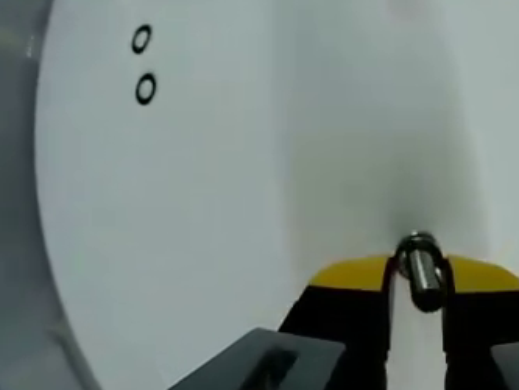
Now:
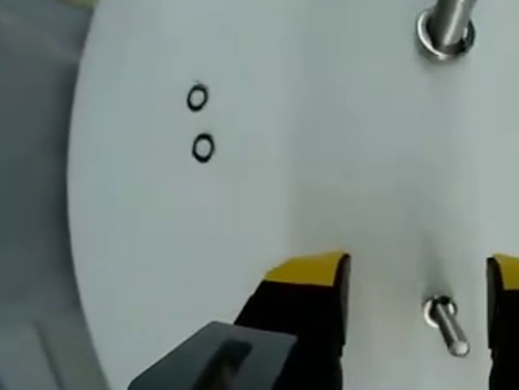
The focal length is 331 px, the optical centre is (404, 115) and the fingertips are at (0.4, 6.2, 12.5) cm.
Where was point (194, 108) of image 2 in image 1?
[138, 50]
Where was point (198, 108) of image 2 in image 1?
[142, 49]
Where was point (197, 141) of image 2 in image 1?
[140, 83]
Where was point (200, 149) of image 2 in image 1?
[143, 91]
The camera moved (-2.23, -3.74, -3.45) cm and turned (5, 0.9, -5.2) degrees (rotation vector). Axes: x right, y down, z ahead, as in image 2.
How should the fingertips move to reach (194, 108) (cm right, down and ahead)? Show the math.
Match in image 1: (138, 50)
Lens distortion: too large to triangulate
Depth: about 19.0 cm
Right of the camera: about -14.1 cm
Down from the camera: about -0.5 cm
From the fingertips = (right, down, depth) - fingertips = (-14.1, -0.5, 19.0) - (0.4, 6.2, 12.5) = (-14.5, -6.7, 6.5) cm
Would closing now pinch that exact spot? no
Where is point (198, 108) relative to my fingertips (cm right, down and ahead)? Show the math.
Match in image 1: (142, 49)
Lens distortion: too large to triangulate
Depth: about 19.0 cm
Right of the camera: about -13.7 cm
Down from the camera: about -0.5 cm
From the fingertips = (right, down, depth) - fingertips = (-13.7, -0.5, 19.0) - (0.4, 6.2, 12.5) = (-14.1, -6.7, 6.5) cm
Would closing now pinch that exact spot? no
